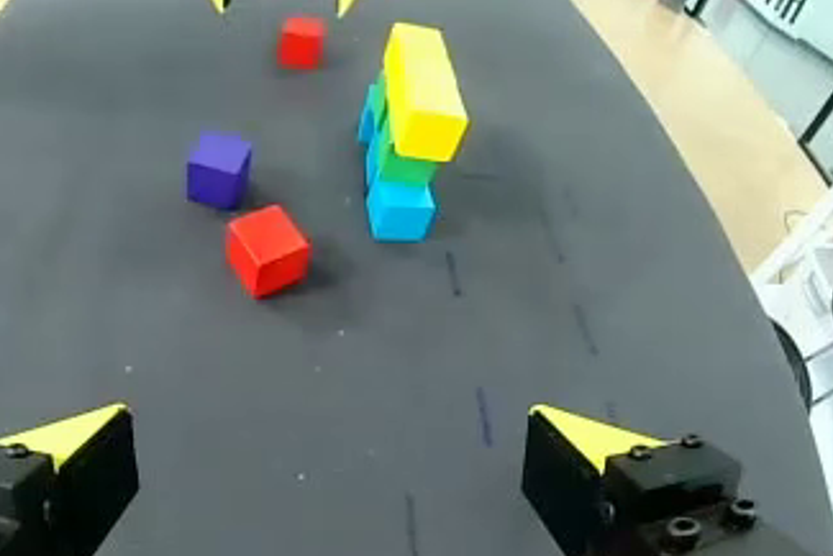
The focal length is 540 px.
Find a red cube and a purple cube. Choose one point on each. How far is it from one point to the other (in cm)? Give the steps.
Red cube: pixel (267, 249), depth: about 26.1 cm
Purple cube: pixel (216, 172), depth: about 29.0 cm
Difference in the image plane: about 5.2 cm
Depth difference = 29.0 - 26.1 = 2.9 cm
Straight-line distance = sqrt(difference in the image plane^2 + depth difference^2) = sqrt(5.2^2 + 2.9^2) = 6.0 cm
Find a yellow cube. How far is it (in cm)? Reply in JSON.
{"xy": [421, 88], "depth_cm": 27.4}
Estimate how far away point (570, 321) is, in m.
0.308
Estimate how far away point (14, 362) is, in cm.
22.0
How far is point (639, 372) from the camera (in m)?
0.291
